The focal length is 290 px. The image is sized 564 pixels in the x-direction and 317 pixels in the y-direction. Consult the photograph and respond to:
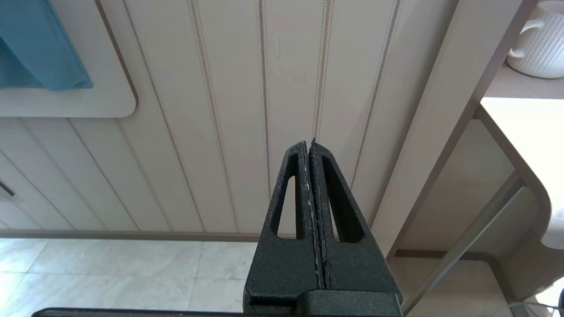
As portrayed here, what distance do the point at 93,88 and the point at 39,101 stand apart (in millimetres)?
145

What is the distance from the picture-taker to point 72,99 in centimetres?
63.8

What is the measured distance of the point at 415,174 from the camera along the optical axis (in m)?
0.610

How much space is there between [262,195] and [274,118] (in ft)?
0.945

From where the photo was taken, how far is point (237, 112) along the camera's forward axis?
672 millimetres

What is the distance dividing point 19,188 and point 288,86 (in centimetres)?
91.5

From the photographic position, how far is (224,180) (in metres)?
0.836

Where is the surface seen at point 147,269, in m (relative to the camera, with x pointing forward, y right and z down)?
(0.989, -0.471, 0.374)

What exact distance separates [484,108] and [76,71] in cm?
73.5

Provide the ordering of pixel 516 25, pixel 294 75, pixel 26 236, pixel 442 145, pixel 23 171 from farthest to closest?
pixel 26 236, pixel 23 171, pixel 294 75, pixel 442 145, pixel 516 25

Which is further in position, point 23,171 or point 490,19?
point 23,171

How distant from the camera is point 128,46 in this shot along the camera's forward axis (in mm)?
568

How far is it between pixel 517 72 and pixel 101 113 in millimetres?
837

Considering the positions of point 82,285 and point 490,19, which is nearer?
point 490,19

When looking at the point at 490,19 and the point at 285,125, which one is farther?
the point at 285,125

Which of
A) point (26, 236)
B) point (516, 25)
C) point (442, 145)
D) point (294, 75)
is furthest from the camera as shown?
point (26, 236)

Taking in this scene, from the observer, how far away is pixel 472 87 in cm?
41.1

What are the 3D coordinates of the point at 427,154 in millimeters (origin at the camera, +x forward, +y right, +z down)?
(553, 276, -13)

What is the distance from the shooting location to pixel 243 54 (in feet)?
1.887

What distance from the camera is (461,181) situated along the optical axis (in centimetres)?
77.7

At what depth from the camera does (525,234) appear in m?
0.893

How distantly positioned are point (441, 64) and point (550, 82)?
0.535 feet

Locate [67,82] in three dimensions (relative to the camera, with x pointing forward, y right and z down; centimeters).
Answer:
(58.4, -44.2, -16.1)
